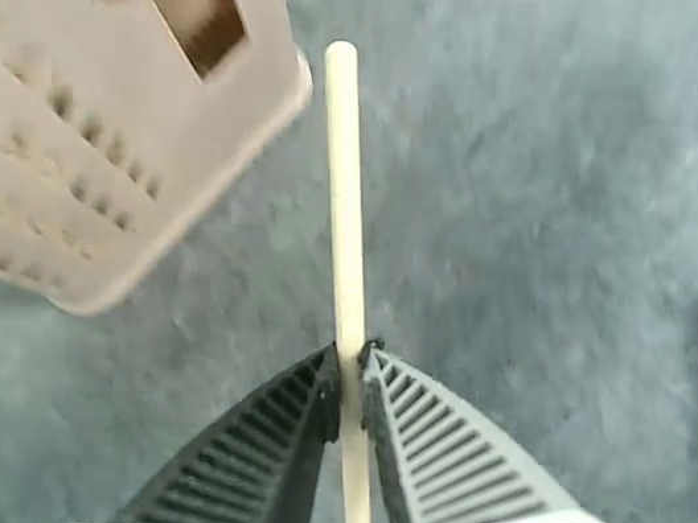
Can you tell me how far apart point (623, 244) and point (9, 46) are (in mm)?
212

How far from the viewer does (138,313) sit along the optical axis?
0.246 meters

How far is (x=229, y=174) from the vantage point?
23.9 cm

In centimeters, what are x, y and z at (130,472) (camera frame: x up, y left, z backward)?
(-8.1, 8.3, -23.0)

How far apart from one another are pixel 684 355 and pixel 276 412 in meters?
0.180

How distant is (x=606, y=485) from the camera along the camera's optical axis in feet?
0.698

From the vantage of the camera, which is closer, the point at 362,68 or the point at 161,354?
the point at 161,354

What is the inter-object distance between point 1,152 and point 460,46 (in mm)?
189

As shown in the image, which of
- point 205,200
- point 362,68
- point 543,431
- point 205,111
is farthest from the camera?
point 362,68

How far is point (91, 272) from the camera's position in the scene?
0.214m

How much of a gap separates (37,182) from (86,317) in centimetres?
9.8

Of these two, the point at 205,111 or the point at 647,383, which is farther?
the point at 647,383

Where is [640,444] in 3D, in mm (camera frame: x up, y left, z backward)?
(-67, -107, -215)

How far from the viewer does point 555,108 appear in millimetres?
251

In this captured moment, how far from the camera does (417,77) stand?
26.2 cm

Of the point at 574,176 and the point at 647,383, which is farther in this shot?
the point at 574,176

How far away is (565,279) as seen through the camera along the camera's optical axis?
233 mm

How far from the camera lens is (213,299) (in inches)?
9.63

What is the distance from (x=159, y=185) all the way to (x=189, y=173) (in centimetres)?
1.4

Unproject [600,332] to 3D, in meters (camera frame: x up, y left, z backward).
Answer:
(-0.027, -0.097, -0.227)

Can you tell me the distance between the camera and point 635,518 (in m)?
0.209

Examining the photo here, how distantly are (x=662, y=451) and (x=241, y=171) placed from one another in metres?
0.193

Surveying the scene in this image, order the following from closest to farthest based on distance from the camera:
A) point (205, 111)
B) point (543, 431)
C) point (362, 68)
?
1. point (205, 111)
2. point (543, 431)
3. point (362, 68)
